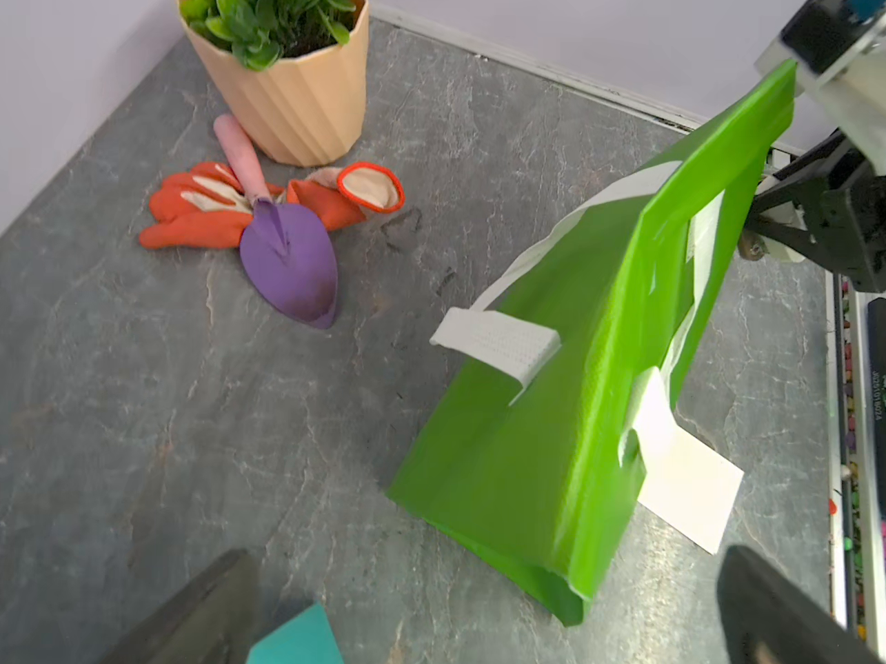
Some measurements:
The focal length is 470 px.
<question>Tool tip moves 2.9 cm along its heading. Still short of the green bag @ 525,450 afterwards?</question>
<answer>yes</answer>
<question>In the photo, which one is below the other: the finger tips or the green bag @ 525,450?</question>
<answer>the finger tips</answer>
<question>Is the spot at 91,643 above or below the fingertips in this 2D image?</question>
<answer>below</answer>
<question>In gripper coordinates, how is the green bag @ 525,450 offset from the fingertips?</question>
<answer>1.7 cm to the right / 2.4 cm down / 6.1 cm forward</answer>
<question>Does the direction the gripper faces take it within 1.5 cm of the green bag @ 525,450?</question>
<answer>no</answer>
